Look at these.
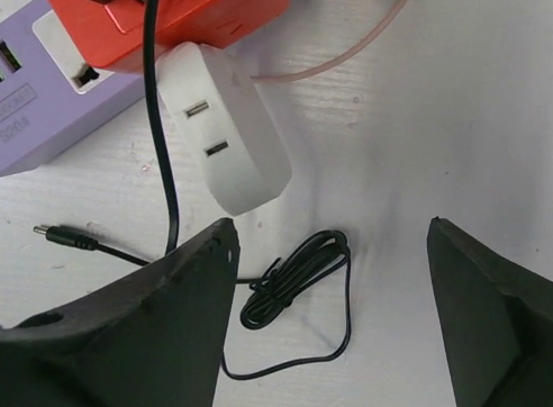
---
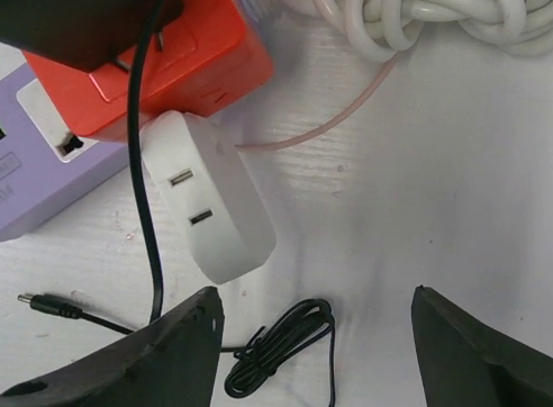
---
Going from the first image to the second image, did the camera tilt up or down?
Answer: up
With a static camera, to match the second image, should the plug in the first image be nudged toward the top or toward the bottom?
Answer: toward the bottom
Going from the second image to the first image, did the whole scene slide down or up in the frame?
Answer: up
